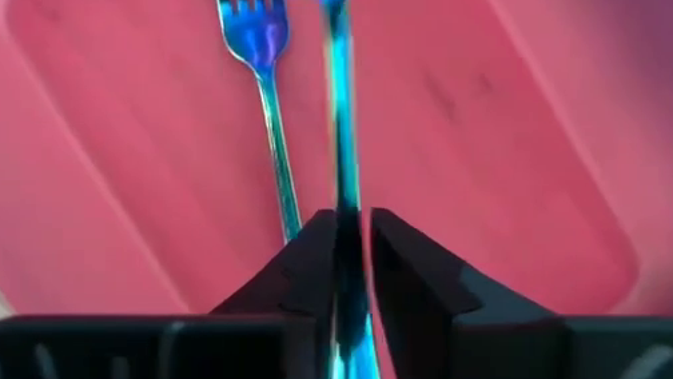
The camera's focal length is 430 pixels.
- How far must the jaws travel forward to reach the level of the fork at pixel (255, 27)? A rough figure will do. Tell me briefly.
- Roughly 71 mm ahead of the tips.
- Find how much the fork at pixel (255, 27) is above or below the end effector axis, per the wrist camera. A rough figure will do. Tell me briefly.
- Should be 42 mm up.
- Say whether the fork at pixel (255, 27) is left of the gripper. Answer yes or no.
- yes
